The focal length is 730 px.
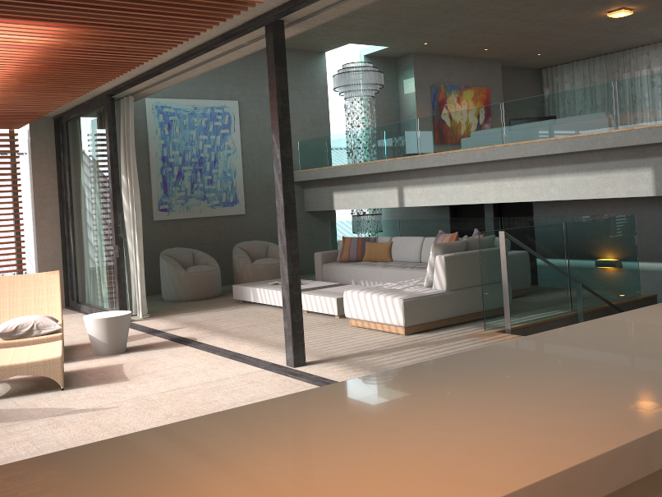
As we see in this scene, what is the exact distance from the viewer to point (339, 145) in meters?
12.6

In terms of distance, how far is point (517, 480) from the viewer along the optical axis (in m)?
1.26

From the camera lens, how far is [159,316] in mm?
9678

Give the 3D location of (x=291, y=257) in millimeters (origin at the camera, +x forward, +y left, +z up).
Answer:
(6166, 337, -73)

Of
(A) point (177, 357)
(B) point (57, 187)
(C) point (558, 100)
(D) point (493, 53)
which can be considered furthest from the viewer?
(D) point (493, 53)

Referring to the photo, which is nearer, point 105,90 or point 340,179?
point 105,90

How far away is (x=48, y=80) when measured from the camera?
7.22 meters

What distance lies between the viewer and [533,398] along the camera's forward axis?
1.72m

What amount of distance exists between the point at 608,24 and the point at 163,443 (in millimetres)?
13557

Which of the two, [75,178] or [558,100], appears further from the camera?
[75,178]

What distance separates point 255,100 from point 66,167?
12.5 ft

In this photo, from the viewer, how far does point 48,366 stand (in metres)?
5.97

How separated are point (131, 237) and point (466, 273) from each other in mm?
4623

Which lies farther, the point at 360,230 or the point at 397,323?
the point at 360,230

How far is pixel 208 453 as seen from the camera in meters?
1.50

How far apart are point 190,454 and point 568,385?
93cm

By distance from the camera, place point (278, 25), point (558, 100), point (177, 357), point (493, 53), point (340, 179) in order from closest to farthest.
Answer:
point (278, 25) → point (177, 357) → point (558, 100) → point (340, 179) → point (493, 53)

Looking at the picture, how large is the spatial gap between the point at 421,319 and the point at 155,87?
450 centimetres

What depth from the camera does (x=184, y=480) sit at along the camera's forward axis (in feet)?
4.47

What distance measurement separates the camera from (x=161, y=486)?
1.34m

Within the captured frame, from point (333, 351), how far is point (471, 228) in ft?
16.2

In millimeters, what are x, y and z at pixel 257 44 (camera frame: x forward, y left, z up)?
(6967, 718, 1988)

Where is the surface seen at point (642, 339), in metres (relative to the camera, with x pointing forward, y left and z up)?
(2.27, -0.96, -0.28)
